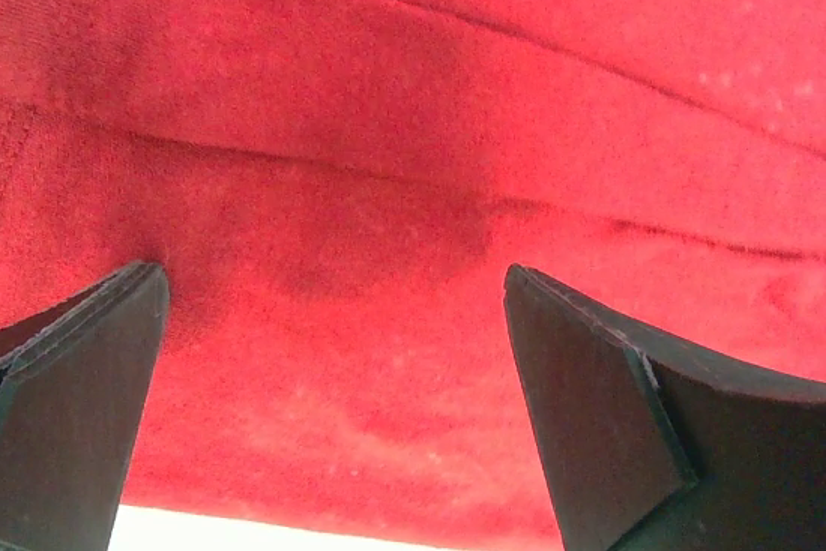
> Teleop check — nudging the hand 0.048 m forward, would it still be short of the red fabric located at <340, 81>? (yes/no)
No
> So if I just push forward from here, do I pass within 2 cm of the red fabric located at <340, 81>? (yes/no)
No
